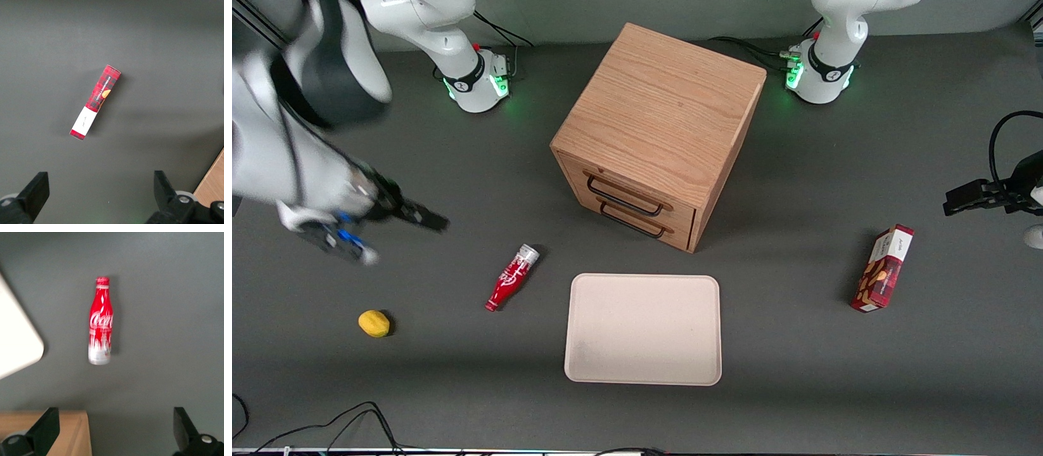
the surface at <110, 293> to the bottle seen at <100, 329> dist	8.7 cm
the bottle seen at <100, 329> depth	41.1 cm
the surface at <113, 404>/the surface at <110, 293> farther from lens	The surface at <113, 404>
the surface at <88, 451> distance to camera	52.3 cm
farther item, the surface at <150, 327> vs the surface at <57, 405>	The surface at <57, 405>
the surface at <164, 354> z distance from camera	47.2 cm
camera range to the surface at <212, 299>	42.6 cm
